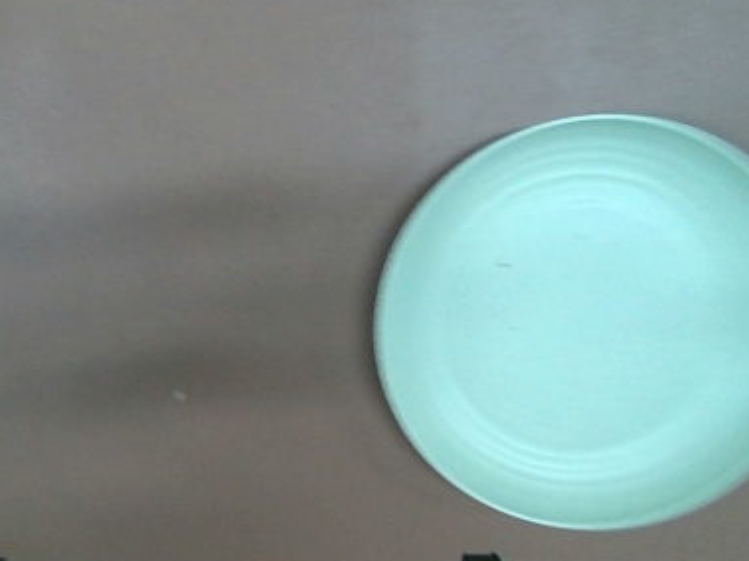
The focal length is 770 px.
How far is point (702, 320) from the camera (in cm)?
41.3
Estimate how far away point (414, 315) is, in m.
0.43
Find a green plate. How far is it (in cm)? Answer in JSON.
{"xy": [605, 305], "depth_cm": 42.0}
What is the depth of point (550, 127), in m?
0.40
